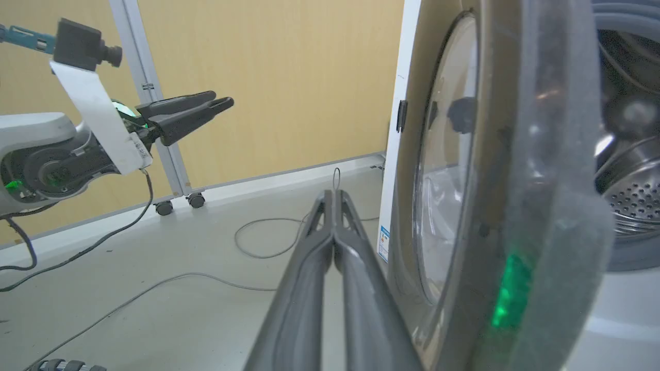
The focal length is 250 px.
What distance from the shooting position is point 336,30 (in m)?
0.99

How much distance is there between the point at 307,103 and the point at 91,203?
2.998 feet

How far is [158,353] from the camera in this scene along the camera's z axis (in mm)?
561

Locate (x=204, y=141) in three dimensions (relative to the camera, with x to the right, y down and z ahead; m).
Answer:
(-0.488, -0.166, 0.985)

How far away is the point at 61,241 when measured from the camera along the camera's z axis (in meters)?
0.89

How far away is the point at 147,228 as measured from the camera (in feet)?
3.11

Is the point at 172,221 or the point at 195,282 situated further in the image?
the point at 172,221

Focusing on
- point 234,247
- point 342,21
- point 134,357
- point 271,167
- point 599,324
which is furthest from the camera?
point 271,167

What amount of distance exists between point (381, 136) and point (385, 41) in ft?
1.49

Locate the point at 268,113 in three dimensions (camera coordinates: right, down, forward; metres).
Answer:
(-0.250, -0.292, 1.041)

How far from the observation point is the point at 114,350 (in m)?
0.56

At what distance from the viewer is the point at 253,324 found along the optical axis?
0.62m

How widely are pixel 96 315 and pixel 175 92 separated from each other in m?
0.71

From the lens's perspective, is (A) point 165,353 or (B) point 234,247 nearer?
(A) point 165,353

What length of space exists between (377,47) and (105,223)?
133.1 centimetres

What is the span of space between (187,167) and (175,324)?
0.60 m

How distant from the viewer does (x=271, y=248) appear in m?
0.84

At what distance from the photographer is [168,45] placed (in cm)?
80.0

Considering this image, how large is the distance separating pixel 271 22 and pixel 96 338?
1.07 metres

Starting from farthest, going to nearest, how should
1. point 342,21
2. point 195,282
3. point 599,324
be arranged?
point 342,21 → point 195,282 → point 599,324

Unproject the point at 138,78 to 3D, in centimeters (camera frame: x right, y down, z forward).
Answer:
(-62.7, -35.0, 81.3)

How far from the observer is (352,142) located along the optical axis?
1301mm

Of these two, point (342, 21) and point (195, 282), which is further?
point (342, 21)
